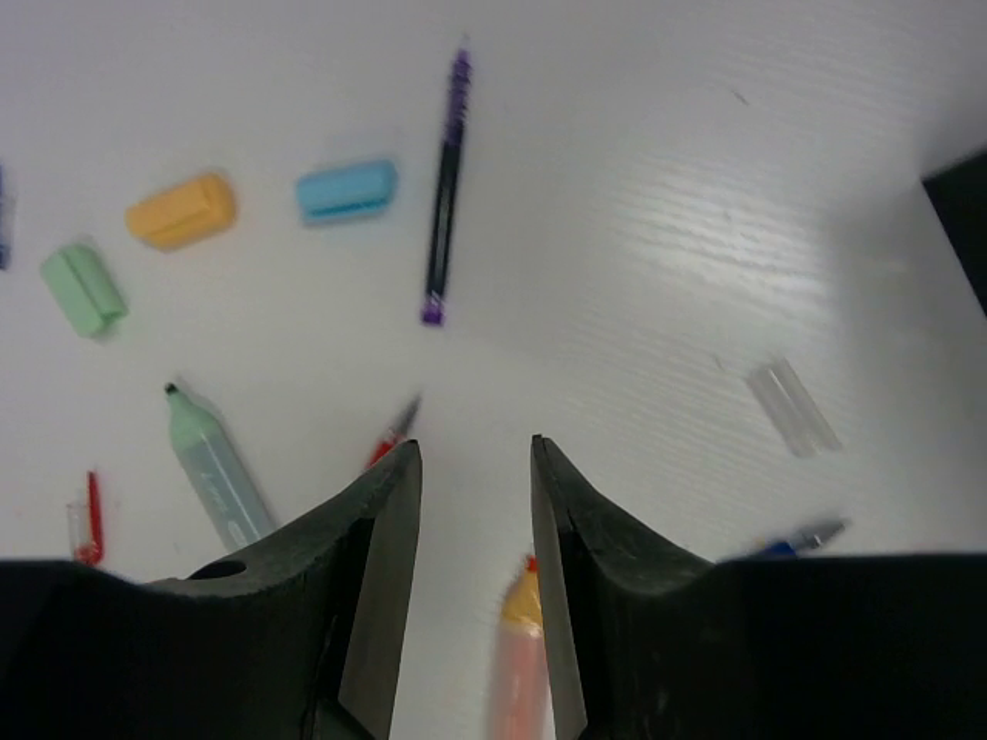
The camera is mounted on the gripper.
[request] Give me the fingertip distance to the green marker @ (x=224, y=486). Round it.
[reply] 17cm
[request] How much reach is still needed along the approach axis to get level with the dark purple pen @ (x=434, y=315)? Round it.
[reply] 10cm
[request] How far ahead of the fingertips is the green highlighter @ (x=80, y=284), measured along the gripper's pointing direction? Round it.
[reply] 13cm
[request] Does the green highlighter @ (x=80, y=284) appear on the right-hand side relative to the gripper?
[reply] no
[request] Gripper pointing at the dark purple pen @ (x=434, y=315) with under 4cm of offset from its axis?
[reply] no
